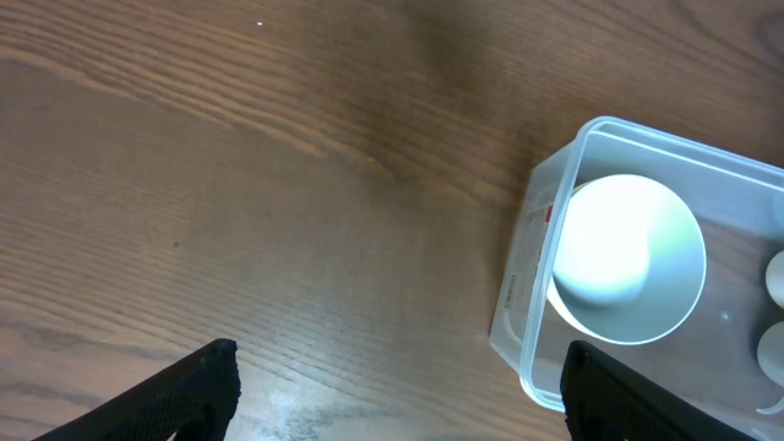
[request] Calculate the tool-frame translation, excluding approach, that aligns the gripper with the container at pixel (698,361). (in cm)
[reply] right: 26.6, then down: 19.1
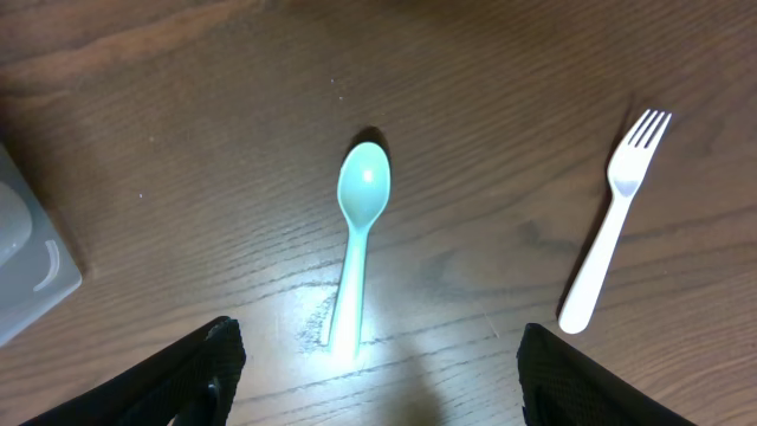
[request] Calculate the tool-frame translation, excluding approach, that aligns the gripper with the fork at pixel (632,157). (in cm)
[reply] right: 16.4, then up: 0.1
